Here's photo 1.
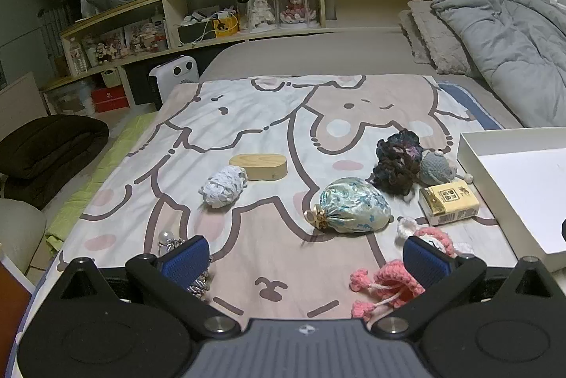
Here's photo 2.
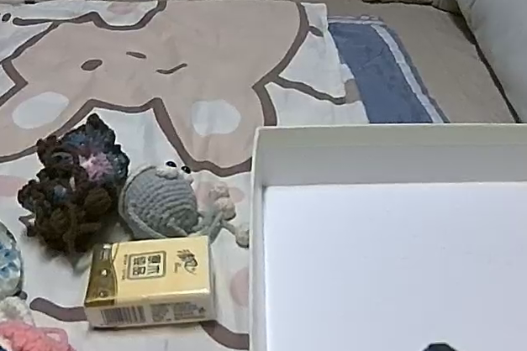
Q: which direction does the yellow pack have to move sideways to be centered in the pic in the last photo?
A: right
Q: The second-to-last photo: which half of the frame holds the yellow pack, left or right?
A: right
